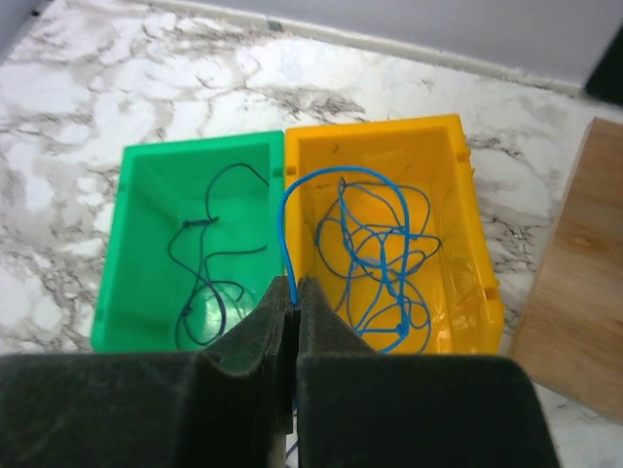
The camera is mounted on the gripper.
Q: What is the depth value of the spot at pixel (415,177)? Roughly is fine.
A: That's 299 mm.
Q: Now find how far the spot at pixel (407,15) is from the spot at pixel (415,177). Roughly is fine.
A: About 178 mm apart.
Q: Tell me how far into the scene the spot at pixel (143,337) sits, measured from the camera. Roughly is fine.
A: The camera is 264 mm from the spot at pixel (143,337).
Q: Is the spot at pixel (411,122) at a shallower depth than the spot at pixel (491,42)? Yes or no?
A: Yes.
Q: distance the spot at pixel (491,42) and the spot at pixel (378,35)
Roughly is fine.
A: Looks like 111 mm.
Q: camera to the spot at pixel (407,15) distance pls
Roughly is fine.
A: Roughly 363 mm.
